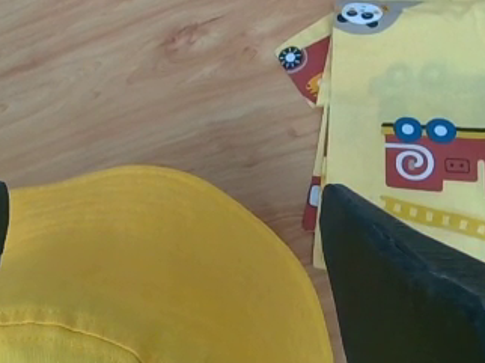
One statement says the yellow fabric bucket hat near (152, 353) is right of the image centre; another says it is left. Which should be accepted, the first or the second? the second
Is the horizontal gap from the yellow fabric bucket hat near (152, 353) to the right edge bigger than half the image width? yes
